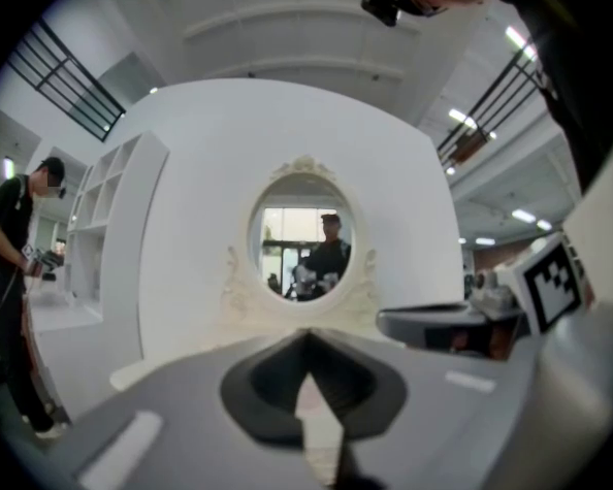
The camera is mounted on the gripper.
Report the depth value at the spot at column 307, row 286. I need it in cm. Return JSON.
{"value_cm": 61.5}
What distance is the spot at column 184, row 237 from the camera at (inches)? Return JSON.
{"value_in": 25.2}
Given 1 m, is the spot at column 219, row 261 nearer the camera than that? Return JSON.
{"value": true}
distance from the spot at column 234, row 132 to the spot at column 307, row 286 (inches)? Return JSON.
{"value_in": 37.4}
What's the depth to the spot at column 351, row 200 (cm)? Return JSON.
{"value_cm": 64.3}
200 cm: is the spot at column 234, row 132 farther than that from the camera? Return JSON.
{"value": false}
